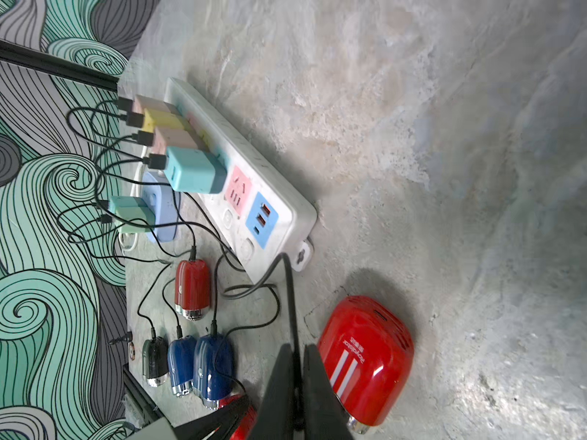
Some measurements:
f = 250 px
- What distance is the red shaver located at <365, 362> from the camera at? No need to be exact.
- 0.14 meters
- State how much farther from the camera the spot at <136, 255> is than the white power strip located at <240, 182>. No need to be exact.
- 0.33 meters
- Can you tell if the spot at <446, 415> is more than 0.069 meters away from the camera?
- yes
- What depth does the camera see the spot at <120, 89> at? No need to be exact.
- 0.63 meters
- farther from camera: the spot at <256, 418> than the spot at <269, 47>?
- no
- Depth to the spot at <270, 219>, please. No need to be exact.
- 0.20 meters
